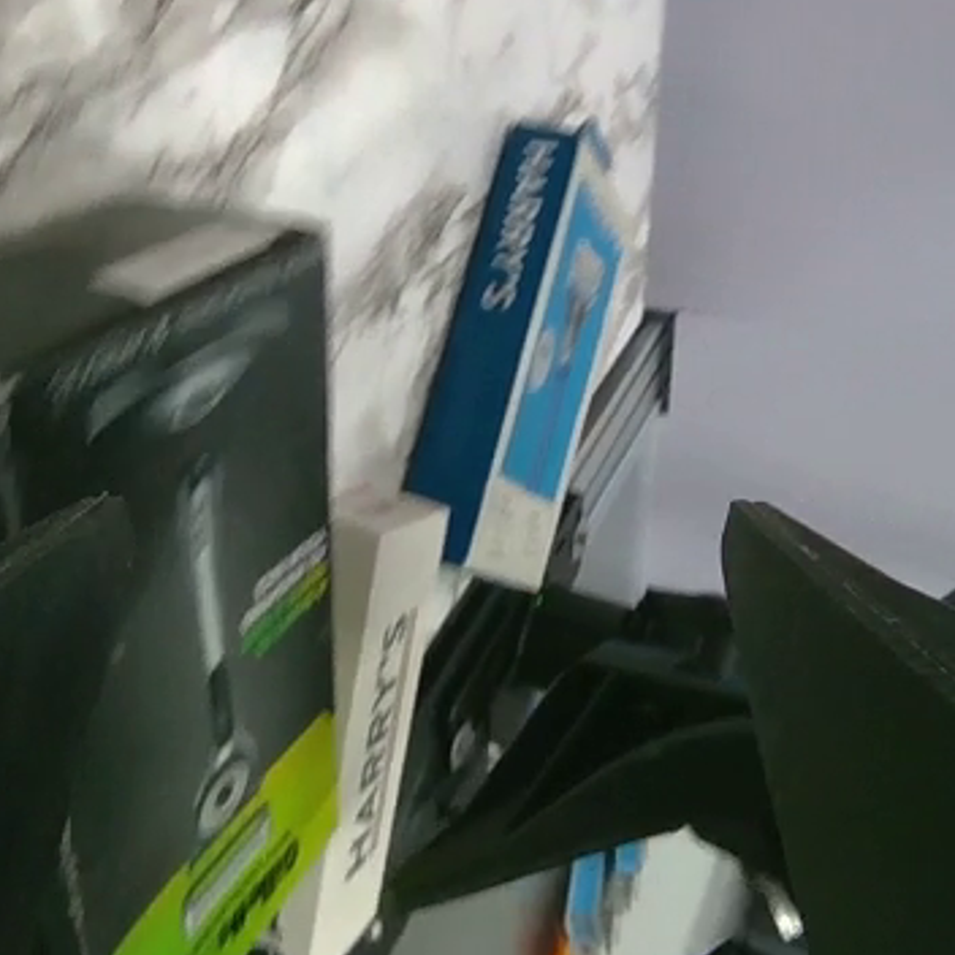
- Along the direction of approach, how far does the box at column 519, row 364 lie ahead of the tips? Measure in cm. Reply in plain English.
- The gripper's remaining advance to be level with the box at column 519, row 364 is 20.1cm.
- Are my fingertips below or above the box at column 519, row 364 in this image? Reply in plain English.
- In the image, the fingertips are below the box at column 519, row 364.
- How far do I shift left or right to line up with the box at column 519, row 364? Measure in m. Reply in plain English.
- The left/right gap between the gripper fingers and the box at column 519, row 364 measures 0.027m right.
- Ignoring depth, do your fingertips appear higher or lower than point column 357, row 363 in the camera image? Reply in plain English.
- The fingertips are lower in the camera image.
